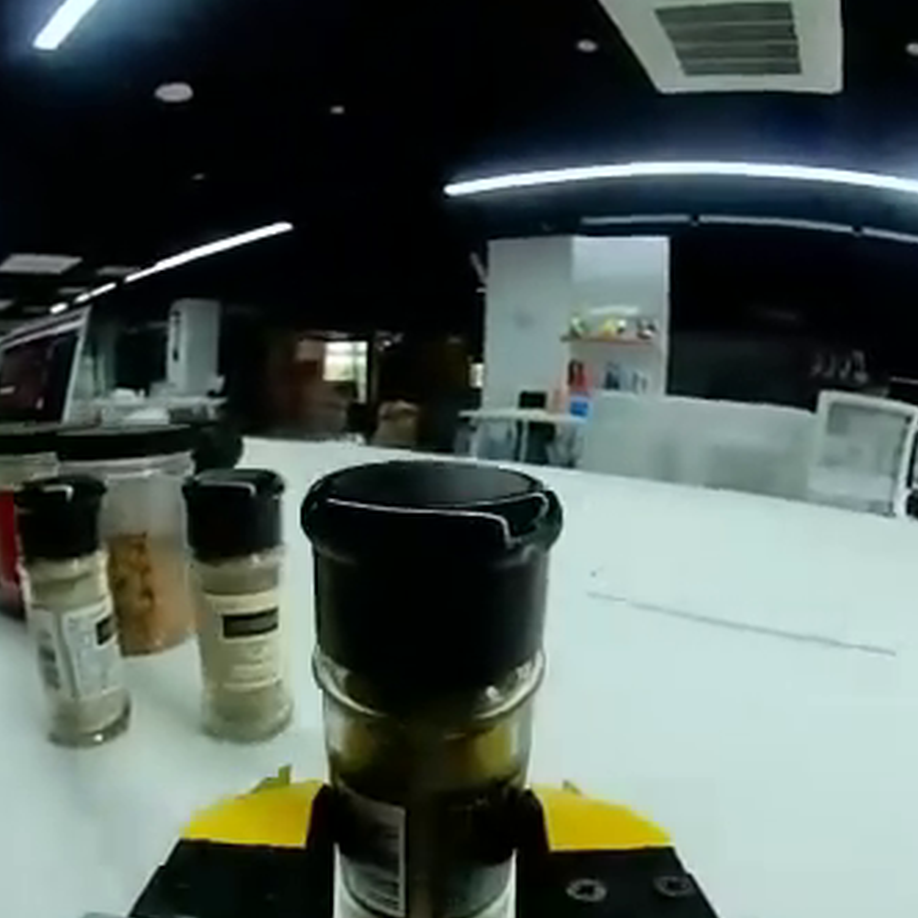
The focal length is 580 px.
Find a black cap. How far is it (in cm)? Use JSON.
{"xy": [431, 552], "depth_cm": 7.9}
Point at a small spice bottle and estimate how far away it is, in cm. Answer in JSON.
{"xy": [230, 505], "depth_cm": 20.5}
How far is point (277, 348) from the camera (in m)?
5.312
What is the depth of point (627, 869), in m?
0.075
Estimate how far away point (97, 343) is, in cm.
473.2
